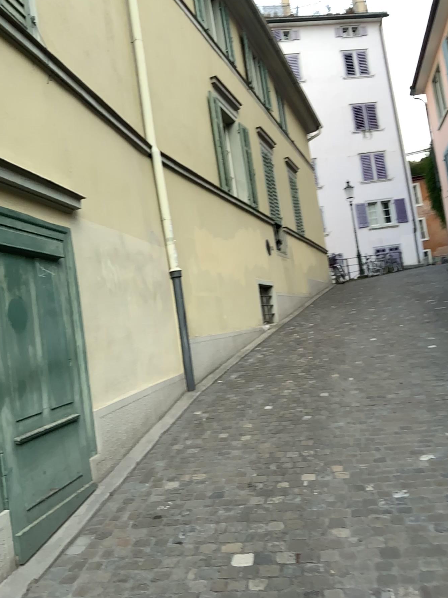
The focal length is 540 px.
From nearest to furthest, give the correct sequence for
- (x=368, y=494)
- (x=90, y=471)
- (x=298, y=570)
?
(x=298, y=570) → (x=368, y=494) → (x=90, y=471)

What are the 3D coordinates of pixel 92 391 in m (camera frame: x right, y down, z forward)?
(-0.96, 0.68, 3.94)

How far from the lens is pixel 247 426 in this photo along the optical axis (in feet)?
15.2

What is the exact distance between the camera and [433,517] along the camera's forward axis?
110 inches

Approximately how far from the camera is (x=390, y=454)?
3.65 meters

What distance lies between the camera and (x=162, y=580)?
2.58 m

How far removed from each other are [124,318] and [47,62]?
83.5 inches

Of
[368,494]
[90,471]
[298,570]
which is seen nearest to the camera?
[298,570]

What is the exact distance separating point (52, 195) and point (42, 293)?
28.6 inches

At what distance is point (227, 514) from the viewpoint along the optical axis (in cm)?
310

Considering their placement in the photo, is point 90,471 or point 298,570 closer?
point 298,570

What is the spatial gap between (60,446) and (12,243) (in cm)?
128

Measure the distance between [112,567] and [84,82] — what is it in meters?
3.95

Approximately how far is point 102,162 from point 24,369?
2.31m

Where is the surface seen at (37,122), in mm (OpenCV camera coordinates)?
(-1281, -1207, 3685)

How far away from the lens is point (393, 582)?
7.58 ft

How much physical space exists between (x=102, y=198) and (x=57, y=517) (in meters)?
2.61

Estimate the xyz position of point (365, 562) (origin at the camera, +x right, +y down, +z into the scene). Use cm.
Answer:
(65, 121, 247)

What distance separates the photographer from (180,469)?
389cm

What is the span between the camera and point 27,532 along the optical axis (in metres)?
2.91

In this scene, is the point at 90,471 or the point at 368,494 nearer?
the point at 368,494

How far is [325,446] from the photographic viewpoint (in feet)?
12.9

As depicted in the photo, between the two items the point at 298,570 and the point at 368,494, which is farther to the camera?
the point at 368,494
